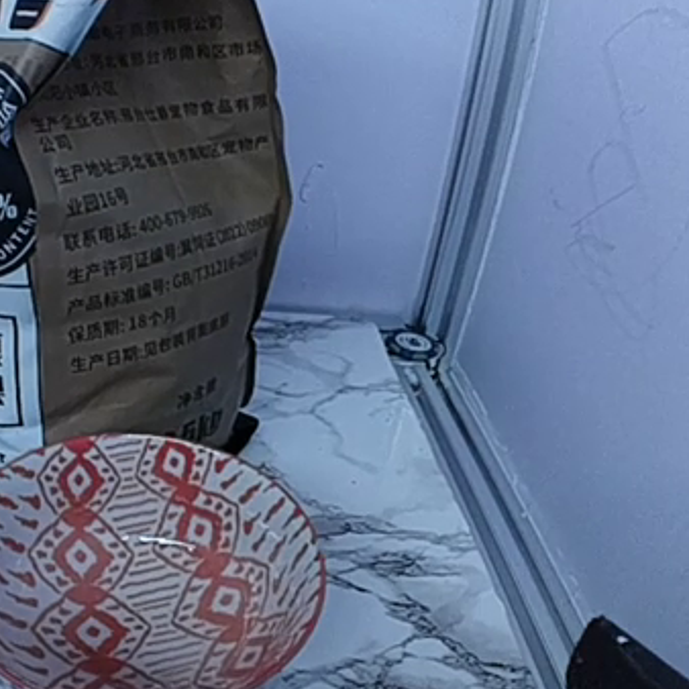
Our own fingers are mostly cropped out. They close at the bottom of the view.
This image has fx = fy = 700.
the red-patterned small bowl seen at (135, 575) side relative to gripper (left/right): left
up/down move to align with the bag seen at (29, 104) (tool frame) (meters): up 0.060
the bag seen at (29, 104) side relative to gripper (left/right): left
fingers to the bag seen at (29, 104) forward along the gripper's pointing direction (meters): 0.147
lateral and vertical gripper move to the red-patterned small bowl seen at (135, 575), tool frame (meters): left 0.047, then down 0.105
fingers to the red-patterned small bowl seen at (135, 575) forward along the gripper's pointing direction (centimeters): 12.1
